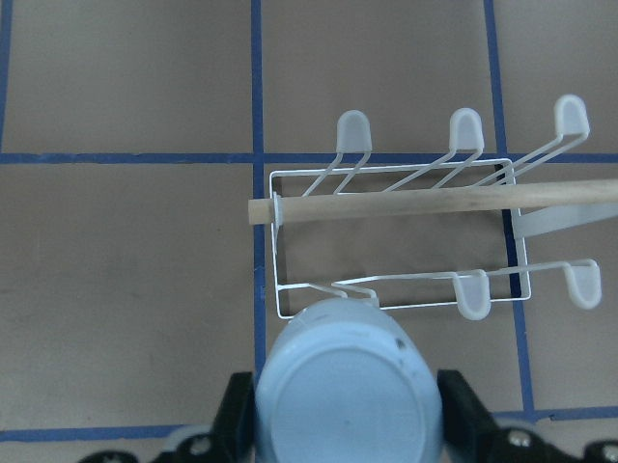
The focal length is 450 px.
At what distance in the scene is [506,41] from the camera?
454 mm

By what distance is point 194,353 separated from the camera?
390 mm

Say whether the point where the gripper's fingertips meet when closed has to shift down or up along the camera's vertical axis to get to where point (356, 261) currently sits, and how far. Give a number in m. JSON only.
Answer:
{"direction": "up", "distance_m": 0.030}

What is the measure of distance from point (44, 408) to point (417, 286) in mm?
338

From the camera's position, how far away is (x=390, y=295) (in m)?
0.407

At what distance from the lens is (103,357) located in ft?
1.263

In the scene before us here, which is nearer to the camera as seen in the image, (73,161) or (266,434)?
(266,434)

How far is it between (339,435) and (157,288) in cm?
30.2

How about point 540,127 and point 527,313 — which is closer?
point 527,313

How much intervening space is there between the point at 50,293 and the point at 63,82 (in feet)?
0.645

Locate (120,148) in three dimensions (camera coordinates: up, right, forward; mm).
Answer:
(77, -176, 413)

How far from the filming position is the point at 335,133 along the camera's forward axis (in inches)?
16.86

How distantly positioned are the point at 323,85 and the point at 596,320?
0.340 metres

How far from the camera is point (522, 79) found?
17.67 inches

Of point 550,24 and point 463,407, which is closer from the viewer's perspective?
point 463,407

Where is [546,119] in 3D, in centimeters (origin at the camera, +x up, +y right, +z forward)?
(11.1, 23.3, 44.3)

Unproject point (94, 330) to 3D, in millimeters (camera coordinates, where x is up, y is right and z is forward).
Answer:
(-86, -187, 388)

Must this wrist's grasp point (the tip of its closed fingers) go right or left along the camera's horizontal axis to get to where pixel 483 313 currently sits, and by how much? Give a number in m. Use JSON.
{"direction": "right", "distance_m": 0.085}

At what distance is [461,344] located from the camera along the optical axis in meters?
0.405

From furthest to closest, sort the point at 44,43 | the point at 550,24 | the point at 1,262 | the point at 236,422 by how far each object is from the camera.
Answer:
the point at 550,24
the point at 44,43
the point at 1,262
the point at 236,422

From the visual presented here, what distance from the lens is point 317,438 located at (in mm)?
130

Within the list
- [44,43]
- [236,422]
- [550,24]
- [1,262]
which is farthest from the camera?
[550,24]

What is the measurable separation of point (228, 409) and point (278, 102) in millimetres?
348

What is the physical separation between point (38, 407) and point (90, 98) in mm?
277

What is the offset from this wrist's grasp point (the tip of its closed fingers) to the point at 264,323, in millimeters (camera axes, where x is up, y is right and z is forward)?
(-24, -53, 237)

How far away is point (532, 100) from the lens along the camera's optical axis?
44.6 centimetres

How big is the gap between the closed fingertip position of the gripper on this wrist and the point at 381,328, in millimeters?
36
